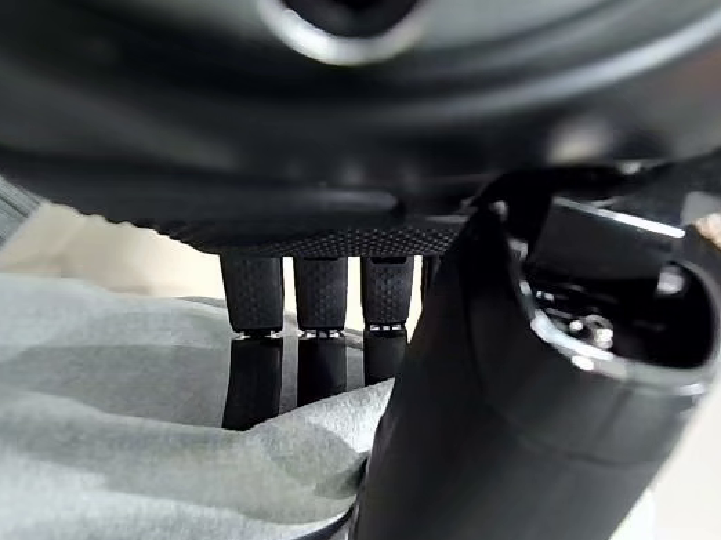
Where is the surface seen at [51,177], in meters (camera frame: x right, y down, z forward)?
(-0.044, -0.013, 0.062)

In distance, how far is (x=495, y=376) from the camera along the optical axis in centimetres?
6.8

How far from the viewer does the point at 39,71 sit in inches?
2.01

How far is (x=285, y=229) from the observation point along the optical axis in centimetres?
7.6

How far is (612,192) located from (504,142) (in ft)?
0.064

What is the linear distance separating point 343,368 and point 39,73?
10.9cm

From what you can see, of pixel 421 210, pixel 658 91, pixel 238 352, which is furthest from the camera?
pixel 238 352

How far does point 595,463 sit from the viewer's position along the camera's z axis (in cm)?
6.1

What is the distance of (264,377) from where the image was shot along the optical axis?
0.121 metres

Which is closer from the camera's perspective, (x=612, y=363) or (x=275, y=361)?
(x=612, y=363)

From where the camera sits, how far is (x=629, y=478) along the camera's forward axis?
2.52 inches

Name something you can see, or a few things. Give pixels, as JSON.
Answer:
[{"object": "grey cloth", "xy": [73, 452]}]

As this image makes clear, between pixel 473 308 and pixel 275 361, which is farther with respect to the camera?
pixel 275 361

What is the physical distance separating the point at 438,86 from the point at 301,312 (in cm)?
9.0

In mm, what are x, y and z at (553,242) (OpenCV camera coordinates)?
(31, -4, 68)

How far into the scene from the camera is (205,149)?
0.055 metres

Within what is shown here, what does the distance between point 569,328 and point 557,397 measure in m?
0.011

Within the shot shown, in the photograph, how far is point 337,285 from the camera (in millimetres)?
123
